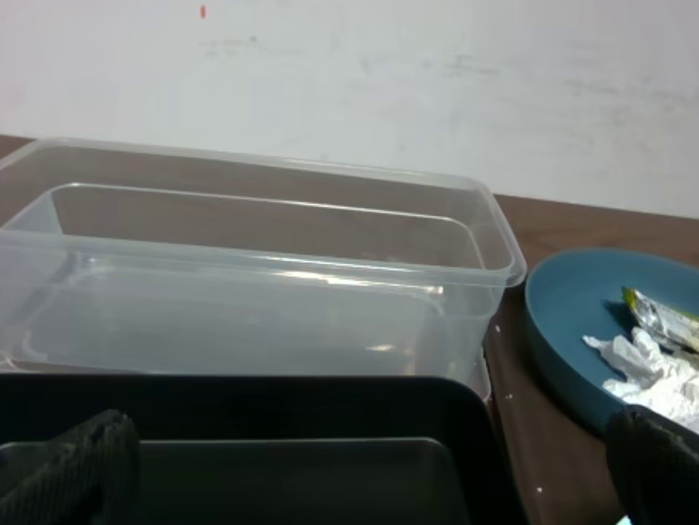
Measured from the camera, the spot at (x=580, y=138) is 0.57 metres away.
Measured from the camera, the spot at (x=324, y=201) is 0.38 metres away.
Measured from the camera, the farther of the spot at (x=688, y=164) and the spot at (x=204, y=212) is the spot at (x=688, y=164).
